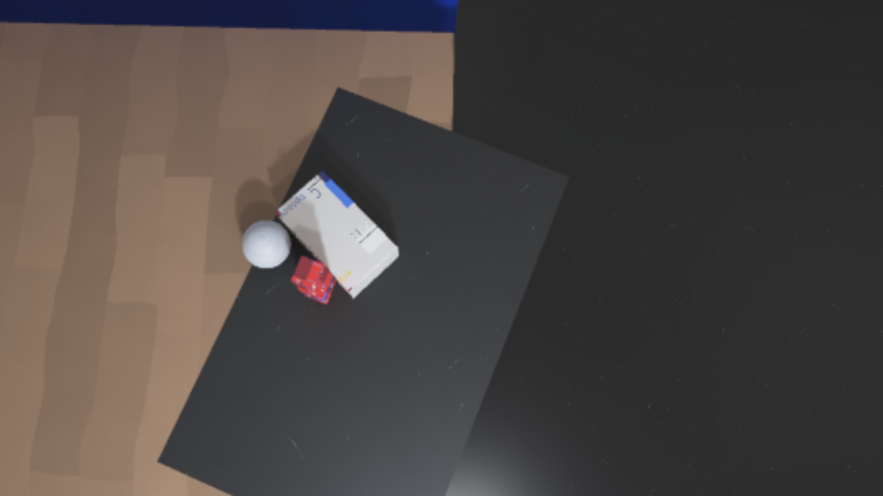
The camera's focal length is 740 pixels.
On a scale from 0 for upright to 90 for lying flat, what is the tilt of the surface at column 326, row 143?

90 deg

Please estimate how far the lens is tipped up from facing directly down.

13 deg

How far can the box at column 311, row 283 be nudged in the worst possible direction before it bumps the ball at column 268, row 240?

0.04 metres

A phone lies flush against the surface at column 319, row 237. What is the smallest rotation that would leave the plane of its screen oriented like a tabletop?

0 deg

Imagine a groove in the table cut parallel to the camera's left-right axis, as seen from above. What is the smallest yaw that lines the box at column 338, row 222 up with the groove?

46 deg

